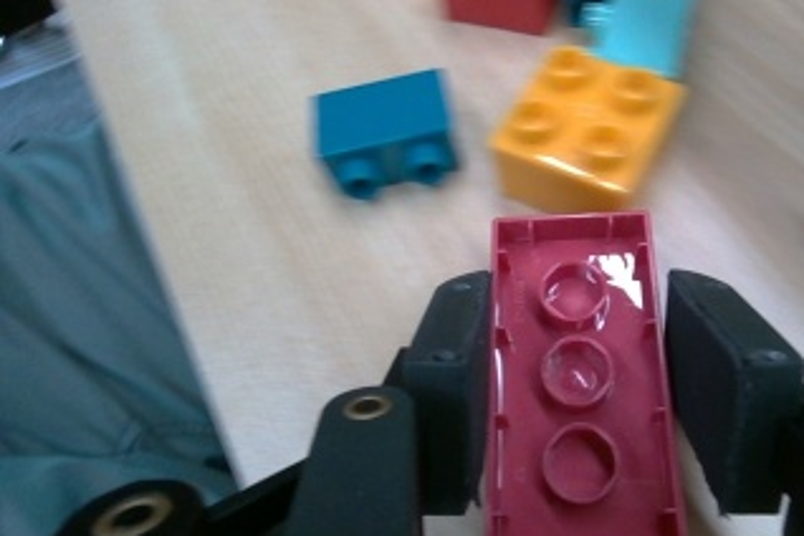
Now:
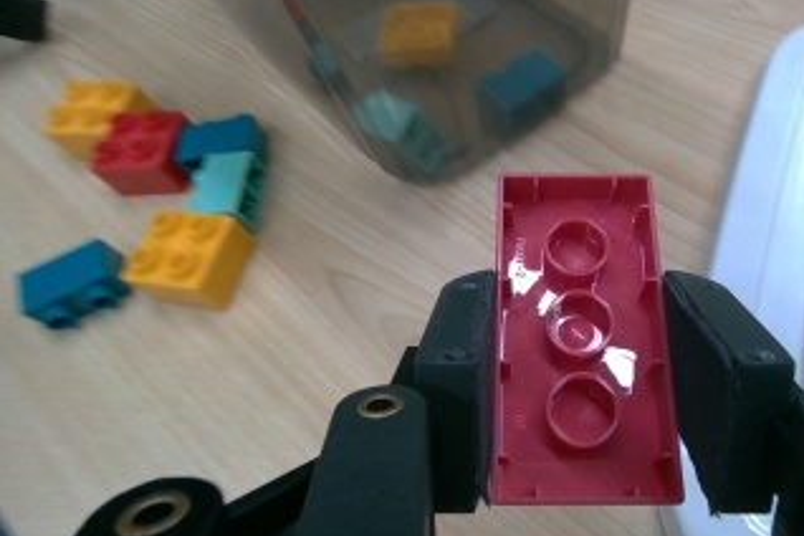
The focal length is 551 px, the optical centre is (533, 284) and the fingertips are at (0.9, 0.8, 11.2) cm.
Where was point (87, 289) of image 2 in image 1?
[413, 144]
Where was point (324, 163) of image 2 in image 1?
[778, 43]
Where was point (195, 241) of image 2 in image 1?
[621, 111]
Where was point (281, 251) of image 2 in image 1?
[711, 166]
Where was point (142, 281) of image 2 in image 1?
[523, 156]
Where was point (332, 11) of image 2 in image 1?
out of view
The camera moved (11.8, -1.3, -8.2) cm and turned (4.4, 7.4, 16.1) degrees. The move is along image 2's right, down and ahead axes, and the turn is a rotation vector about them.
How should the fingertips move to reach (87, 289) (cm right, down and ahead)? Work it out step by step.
Same point in image 1: (413, 144)
Lens distortion: small
With the camera's turn undone = (413, 144) rotated by (-4.4, -7.4, -16.1) degrees = (309, 233)
Disparity in x = 309 - 87 = 222 px
Pixels from centre = 309 - 533 = -224 px
Depth = (focal length · move right - pixels from centre · move ahead) / disparity = (551 · 11.8 - (-224) · (-8.2)) / 222 = (6501.8 - 1836.8) / 222 = 4665 / 222 = 21.0 cm
Right of the camera ≈ -17.2 cm
Down from the camera ≈ 0.2 cm
Offset = (right, down, depth) - fingertips = (-17.2, 0.2, 21.0) - (0.9, 0.8, 11.2) = (-18.1, -0.6, 9.8) cm
Between the fingers? no
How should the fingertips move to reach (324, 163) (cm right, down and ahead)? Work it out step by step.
Same point in image 1: (778, 43)
Lens distortion: small
With the camera's turn undone = (778, 43) rotated by (-4.4, -7.4, -16.1) degrees = (627, 55)
Disparity in x = 627 - 324 = 303 px
Pixels from centre = 627 - 533 = 94 px
Depth = (focal length · move right - pixels from centre · move ahead) / disparity = (551 · 11.8 - 94 · (-8.2)) / 303 = (6501.8 - (-770.8)) / 303 = 7272.6 / 303 = 24.0 cm
Right of the camera = (x - centre x) · depth / focal length = (324 - 533) · 24.0 / 551 = -9.1 cm
Down from the camera = (y - centre y) · depth / focal length = (163 - 284) · 24.0 / 551 = -5.3 cm
Offset = (right, down, depth) - fingertips = (-9.1, -5.3, 24.0) - (0.9, 0.8, 11.2) = (-10.0, -6.1, 12.8) cm
Between the fingers? no
